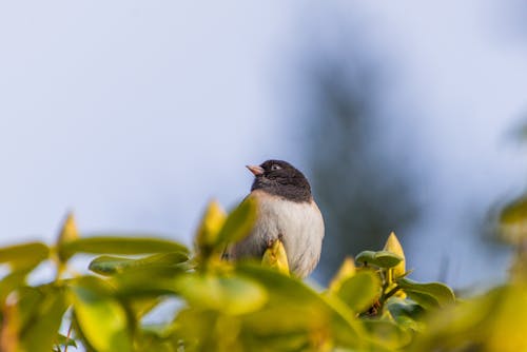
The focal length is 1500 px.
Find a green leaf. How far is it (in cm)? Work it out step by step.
Pixel: (299, 311)
Edge pixels: (236, 269), (363, 335)
Size in the image = √((363 − 236)² + (335 − 269)²) = 143 px
Physical size ≈ 10.5 cm
Depth = focal length × physical size / size in the image = 1500 × 10.5 / 143 = 110.1 cm
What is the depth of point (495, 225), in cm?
105.1
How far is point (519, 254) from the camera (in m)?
1.037
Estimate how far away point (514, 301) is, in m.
0.996
